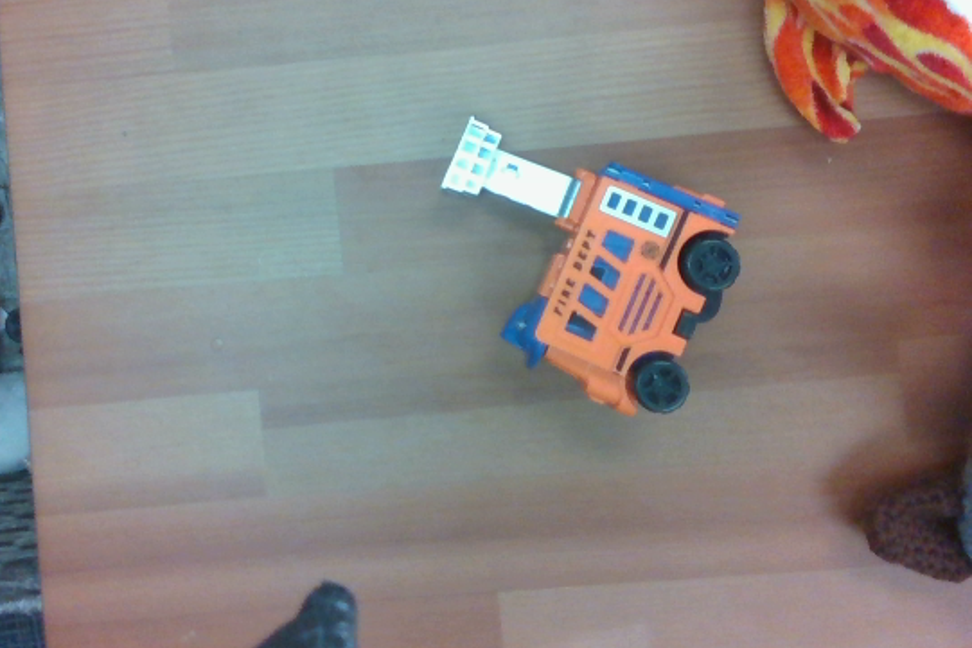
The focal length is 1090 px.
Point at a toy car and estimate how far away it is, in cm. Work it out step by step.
Location: (645, 262)
Endpoints: (532, 365), (617, 163)
Apparent size = sqrt((617 - 532)^2 + (365 - 163)^2) = 219 px
Actual size ≈ 7.1 cm
Distance from the camera = focal length * actual size / apparent size = 1090 * 7.1 / 219 = 35.3 cm
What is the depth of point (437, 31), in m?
0.389
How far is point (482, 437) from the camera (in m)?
0.383
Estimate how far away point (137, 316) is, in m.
0.390
